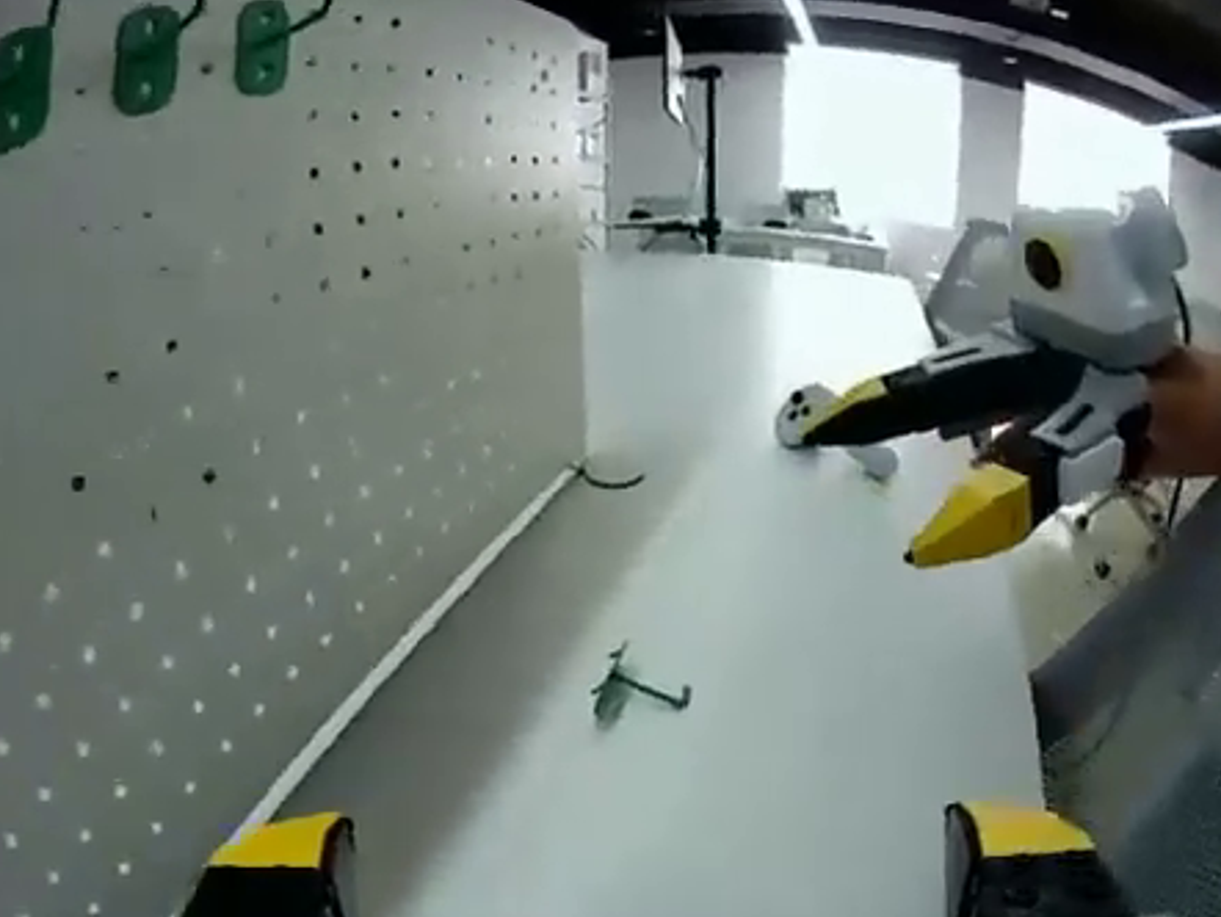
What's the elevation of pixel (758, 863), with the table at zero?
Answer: 0.000m.
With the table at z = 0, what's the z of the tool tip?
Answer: 0.120m.
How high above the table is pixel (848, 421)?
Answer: 0.130m.
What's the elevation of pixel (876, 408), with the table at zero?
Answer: 0.139m.
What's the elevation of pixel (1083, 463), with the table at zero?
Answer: 0.160m.
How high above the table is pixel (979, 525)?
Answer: 0.138m.
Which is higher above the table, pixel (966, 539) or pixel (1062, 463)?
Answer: Pixel (1062, 463).
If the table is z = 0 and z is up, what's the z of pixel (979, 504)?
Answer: 0.145m.
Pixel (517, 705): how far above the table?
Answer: 0.000m.
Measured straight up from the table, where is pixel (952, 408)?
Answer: 0.143m.
